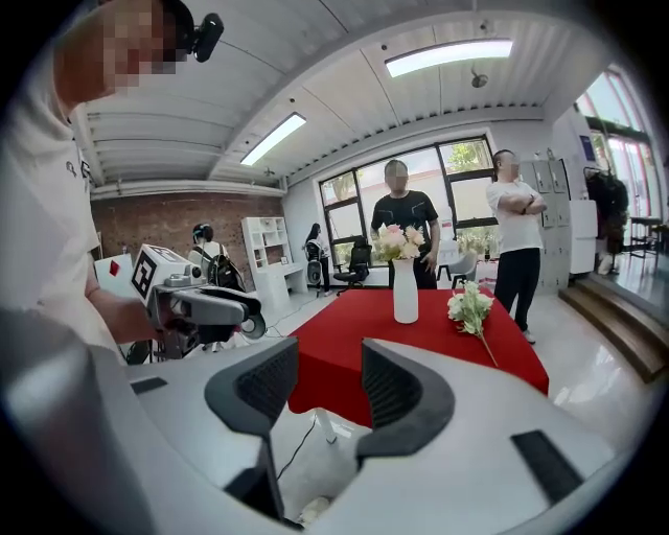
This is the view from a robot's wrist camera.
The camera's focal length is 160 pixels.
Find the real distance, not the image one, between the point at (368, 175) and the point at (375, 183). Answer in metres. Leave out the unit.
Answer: 0.25
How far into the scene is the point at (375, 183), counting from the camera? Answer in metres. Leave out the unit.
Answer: 3.02
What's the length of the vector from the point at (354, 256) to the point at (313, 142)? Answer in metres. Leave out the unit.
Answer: 2.32
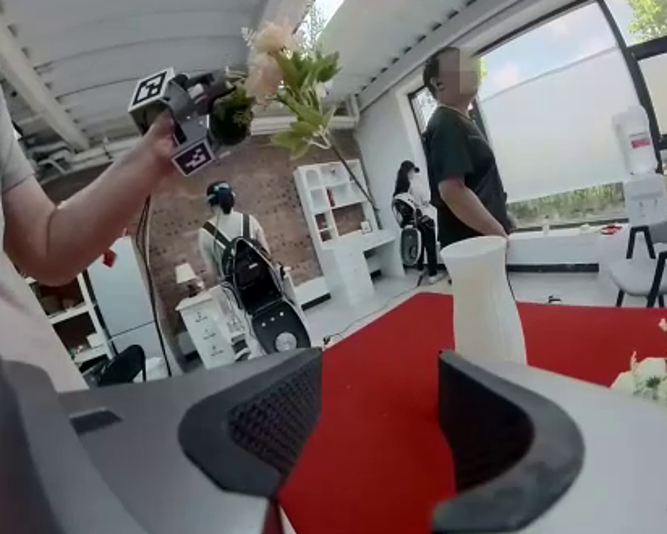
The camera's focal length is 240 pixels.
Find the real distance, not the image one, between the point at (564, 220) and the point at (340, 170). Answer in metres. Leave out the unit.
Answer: 3.06
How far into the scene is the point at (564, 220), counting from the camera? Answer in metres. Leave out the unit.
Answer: 1.92
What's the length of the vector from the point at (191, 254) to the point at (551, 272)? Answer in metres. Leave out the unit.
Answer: 4.12
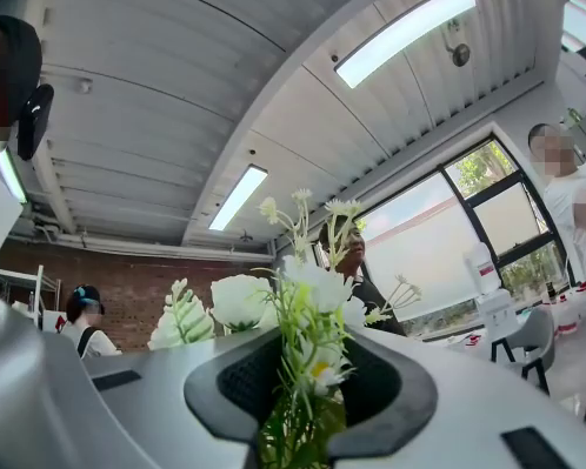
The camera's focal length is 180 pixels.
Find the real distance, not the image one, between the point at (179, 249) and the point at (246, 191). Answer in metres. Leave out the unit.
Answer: 1.72
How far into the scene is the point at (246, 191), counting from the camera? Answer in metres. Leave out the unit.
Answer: 1.82
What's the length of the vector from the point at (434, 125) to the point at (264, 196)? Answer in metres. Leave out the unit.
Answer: 2.54
